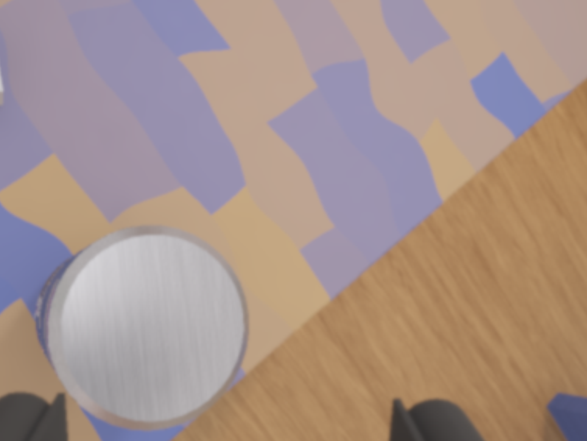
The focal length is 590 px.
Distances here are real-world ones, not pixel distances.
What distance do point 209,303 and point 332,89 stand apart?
8.16 inches

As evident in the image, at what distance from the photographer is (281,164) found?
0.36 metres

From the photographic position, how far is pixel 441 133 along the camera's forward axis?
16.32 inches

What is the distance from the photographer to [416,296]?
4.216 ft

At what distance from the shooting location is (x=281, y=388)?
3.676 feet

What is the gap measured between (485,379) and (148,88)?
1213 millimetres

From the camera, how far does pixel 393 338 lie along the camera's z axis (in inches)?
49.09

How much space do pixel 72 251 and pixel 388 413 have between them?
1.05 metres

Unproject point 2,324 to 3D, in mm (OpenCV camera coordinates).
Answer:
(-144, 51, 278)

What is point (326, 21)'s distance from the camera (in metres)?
0.38

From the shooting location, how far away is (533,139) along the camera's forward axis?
148.5 cm

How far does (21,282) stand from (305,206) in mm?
168

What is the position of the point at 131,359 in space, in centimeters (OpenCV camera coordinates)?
(-5.6, 4.8, 19.9)

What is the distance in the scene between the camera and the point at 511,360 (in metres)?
1.38
